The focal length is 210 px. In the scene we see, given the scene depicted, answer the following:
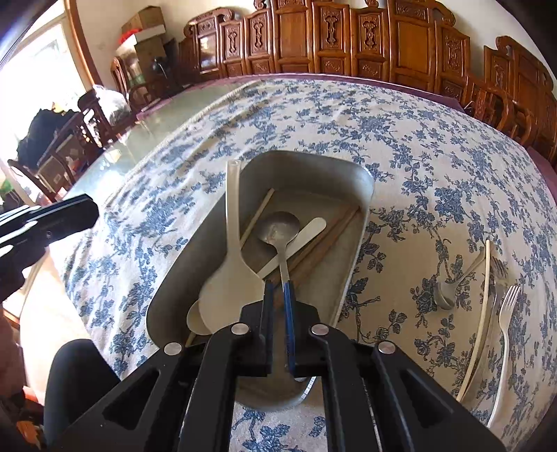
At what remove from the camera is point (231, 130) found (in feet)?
1.233

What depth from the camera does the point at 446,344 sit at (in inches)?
4.86

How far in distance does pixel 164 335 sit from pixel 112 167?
0.521 m

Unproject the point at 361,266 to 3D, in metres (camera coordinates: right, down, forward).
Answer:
(0.076, 0.028, 0.183)

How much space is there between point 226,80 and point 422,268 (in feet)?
5.165

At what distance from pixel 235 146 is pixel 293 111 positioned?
16.3 cm

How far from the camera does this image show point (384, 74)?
81.8 cm

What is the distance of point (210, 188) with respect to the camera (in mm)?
278

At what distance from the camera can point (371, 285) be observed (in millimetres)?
171

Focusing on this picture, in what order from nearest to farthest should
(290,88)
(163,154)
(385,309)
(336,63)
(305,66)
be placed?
(385,309) → (163,154) → (290,88) → (336,63) → (305,66)

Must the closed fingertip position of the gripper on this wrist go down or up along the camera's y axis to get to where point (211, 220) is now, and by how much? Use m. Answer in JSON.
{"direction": "up", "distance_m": 0.049}

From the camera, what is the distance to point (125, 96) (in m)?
1.135

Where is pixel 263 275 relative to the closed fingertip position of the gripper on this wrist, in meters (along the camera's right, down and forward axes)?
(-0.014, -0.001, 0.056)

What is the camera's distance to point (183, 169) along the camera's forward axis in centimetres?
32.2

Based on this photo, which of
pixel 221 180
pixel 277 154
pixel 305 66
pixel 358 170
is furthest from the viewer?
pixel 305 66

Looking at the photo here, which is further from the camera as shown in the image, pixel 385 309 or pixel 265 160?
pixel 265 160

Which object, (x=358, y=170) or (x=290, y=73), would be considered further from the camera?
(x=290, y=73)

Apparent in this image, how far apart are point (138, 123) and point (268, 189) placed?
75.9 centimetres

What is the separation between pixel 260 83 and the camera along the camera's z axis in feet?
1.846

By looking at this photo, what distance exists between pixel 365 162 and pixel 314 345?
0.857ft

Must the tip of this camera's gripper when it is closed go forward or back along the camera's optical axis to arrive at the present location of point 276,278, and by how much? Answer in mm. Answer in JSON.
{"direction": "forward", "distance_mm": 55}

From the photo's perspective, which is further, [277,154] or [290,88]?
[290,88]

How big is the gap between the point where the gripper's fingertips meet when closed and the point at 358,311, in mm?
77

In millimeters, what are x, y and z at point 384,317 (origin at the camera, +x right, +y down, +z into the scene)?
(88, 69, 153)

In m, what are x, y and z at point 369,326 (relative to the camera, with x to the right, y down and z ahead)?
(0.074, 0.074, 0.151)

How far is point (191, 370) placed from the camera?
0.062 metres

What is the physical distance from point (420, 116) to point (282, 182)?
1.284 ft
